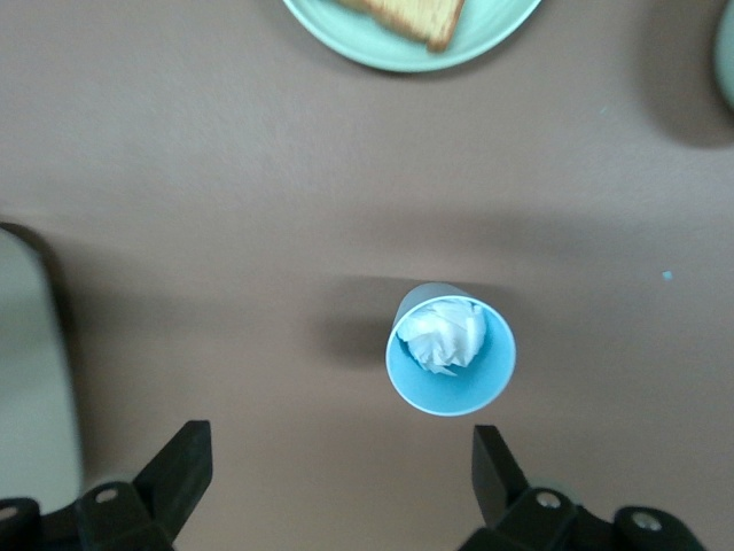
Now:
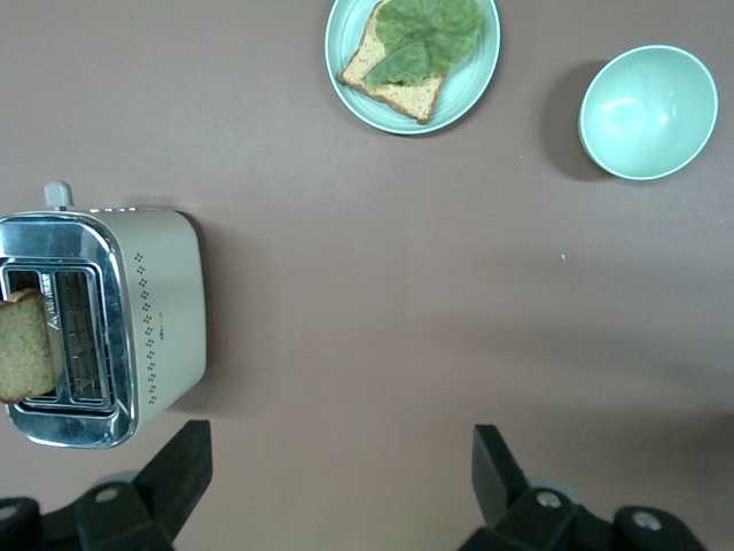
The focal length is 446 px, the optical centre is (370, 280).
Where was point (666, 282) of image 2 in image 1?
out of view
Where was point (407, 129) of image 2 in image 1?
[409, 61]
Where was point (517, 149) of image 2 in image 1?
[597, 98]
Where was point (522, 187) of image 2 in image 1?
[604, 164]
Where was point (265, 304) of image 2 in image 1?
[177, 374]
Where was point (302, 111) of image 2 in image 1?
[217, 37]
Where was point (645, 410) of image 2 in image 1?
out of view
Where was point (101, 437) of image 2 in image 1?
out of view
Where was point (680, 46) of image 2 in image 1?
out of view
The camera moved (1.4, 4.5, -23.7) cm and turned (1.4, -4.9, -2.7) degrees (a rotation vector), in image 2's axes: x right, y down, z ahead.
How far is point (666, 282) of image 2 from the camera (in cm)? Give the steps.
Match in image 1: out of view, so can't triangulate
Depth by eye ≈ 54.3 cm
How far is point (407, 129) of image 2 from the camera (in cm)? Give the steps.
Match in image 1: (409, 61)
Lens distortion: small
Corrected for the turn = (409, 61) rotated by (-1.4, 4.9, 2.7) degrees = (457, 75)
Disparity in y = 75 − 129 = -54 px
Pixels from centre = 75 − 280 = -205 px
Depth = (focal length × move down − pixels from centre × move ahead) / disparity = (446 × 4.5 − (-205) × (-23.7)) / (-54) = (2007 − 4858.5) / (-54) = -2851.5 / (-54) = 52.8 cm
